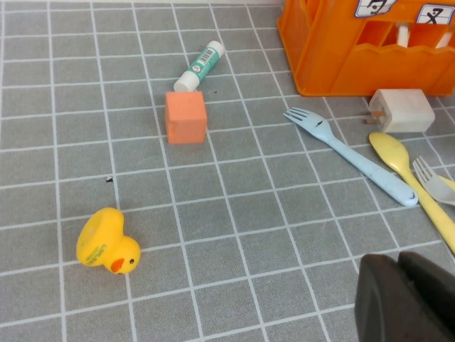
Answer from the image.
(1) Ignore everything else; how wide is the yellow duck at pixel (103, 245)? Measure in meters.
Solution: 0.05 meters
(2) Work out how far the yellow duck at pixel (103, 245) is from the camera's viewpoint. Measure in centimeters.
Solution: 32 centimeters
